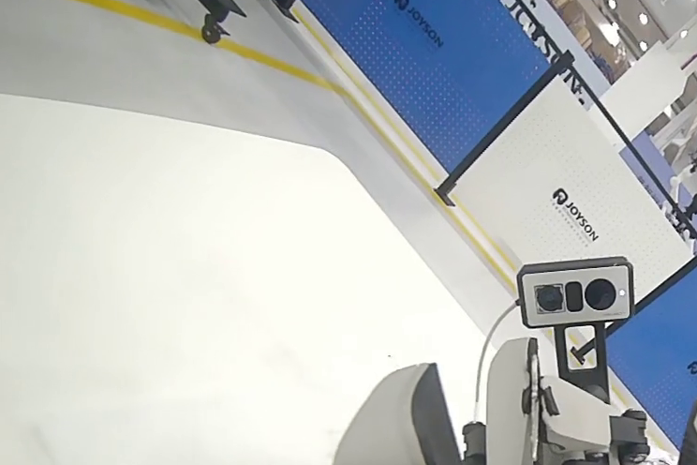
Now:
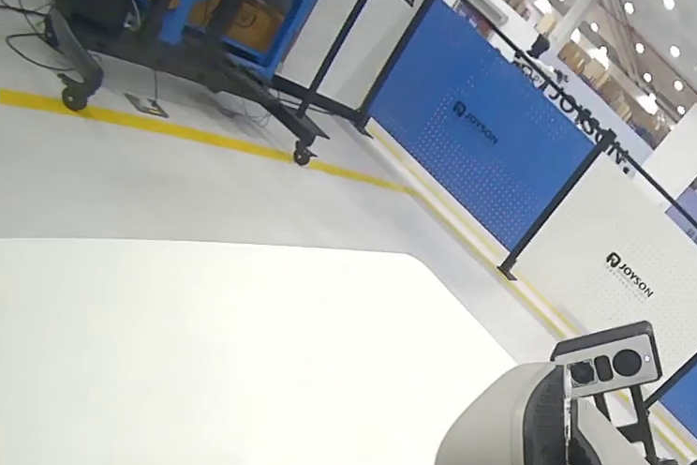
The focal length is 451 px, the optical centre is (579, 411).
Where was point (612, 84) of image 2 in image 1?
[573, 5]
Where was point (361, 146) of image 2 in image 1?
[283, 30]
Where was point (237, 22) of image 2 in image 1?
out of view
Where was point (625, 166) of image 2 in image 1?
[581, 96]
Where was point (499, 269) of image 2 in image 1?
[436, 191]
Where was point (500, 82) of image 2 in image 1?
out of view
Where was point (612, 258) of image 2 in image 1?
[559, 194]
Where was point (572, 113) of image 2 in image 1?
[530, 28]
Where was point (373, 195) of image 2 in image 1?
[293, 88]
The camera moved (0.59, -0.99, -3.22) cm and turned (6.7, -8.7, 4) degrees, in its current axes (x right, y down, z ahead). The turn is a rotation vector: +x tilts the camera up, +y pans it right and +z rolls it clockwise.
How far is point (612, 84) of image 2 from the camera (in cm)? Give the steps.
In image 1: (573, 5)
Lens distortion: too large to triangulate
Depth by eye ≈ 620.2 cm
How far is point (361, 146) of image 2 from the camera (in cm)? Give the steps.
In image 1: (283, 30)
Lens distortion: too large to triangulate
Depth by eye ≈ 293.0 cm
